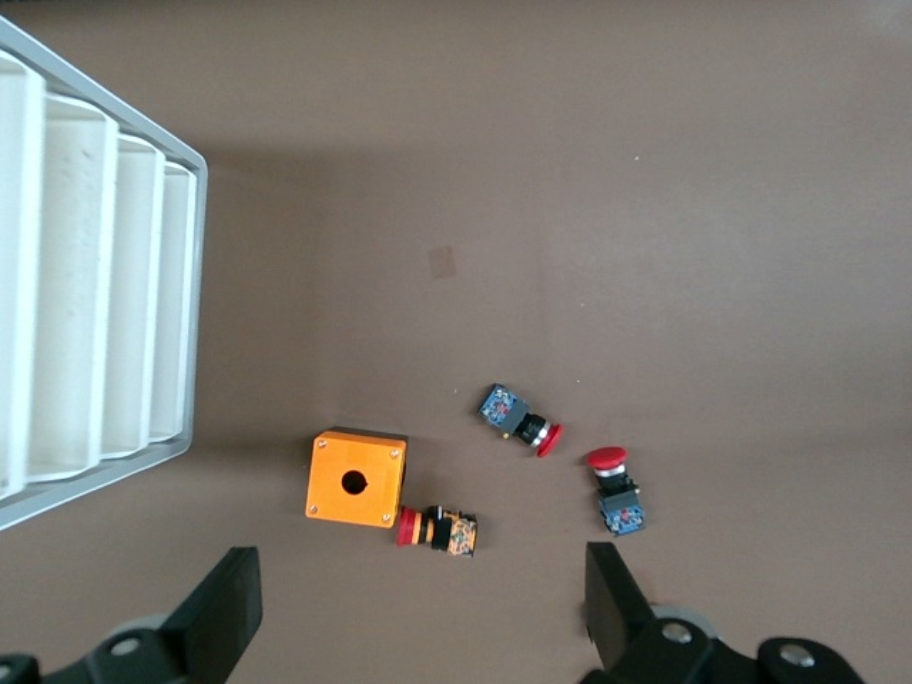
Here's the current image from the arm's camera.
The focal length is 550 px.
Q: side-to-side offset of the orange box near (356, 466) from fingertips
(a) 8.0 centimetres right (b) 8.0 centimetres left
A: b
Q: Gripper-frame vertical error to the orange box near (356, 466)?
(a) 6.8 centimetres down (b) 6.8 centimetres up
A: a
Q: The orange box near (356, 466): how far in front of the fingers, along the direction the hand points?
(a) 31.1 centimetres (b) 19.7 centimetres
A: a
